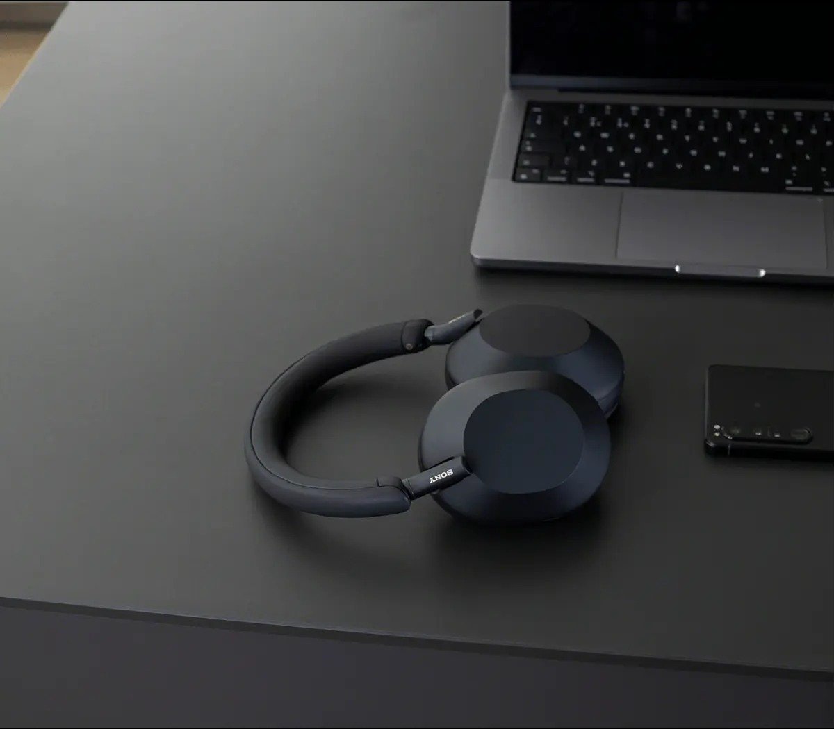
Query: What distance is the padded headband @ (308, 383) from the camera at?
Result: I'd say 89.5 cm.
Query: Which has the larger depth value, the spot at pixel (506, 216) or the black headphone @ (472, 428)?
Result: The spot at pixel (506, 216), by depth.
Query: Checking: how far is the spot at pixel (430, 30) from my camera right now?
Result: 121.9 cm, roughly.
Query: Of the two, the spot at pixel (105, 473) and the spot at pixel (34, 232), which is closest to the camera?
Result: The spot at pixel (105, 473), it seems.
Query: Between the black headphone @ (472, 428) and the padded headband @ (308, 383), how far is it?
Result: Roughly 12.1 cm in a straight line.
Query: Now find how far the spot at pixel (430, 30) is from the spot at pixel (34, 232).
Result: About 34.9 cm, straight-line.
